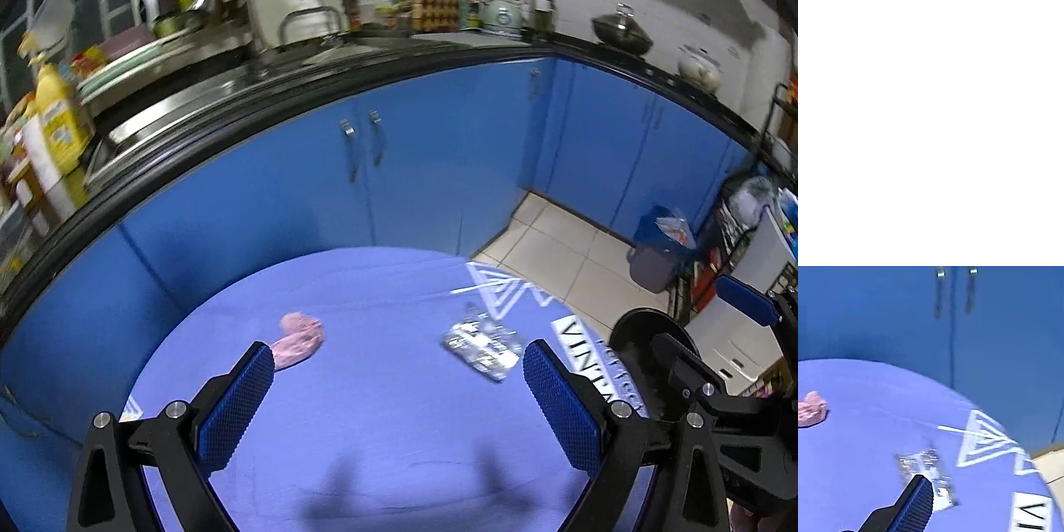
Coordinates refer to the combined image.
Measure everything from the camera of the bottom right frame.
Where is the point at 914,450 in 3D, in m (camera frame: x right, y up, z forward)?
(-0.019, -0.055, 0.333)

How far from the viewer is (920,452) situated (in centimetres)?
33.0

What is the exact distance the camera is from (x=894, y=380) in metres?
0.427

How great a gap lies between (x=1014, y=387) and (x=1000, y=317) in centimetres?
21.9

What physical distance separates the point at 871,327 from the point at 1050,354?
444 mm

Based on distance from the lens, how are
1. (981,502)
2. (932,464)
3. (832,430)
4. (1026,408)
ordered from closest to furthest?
(981,502), (932,464), (832,430), (1026,408)

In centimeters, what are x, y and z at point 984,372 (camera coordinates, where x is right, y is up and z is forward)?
(11.9, 6.1, 68.7)

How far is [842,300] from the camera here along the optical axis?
1.580 feet

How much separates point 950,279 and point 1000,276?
3.98 inches

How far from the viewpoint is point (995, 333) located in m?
0.627

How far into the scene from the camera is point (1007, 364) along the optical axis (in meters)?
0.696

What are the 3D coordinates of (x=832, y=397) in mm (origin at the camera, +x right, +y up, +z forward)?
(-137, 1, 406)

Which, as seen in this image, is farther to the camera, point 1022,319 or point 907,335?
point 1022,319

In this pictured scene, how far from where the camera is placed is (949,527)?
0.863 feet

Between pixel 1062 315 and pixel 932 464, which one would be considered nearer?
pixel 932 464

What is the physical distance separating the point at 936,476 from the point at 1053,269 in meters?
0.493

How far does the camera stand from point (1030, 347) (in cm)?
68.2

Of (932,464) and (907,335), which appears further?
(907,335)

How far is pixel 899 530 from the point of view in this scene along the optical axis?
0.092 meters

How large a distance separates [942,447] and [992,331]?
0.364 m

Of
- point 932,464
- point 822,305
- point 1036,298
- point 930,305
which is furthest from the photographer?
point 1036,298

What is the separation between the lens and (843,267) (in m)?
0.448

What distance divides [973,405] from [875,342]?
0.256m
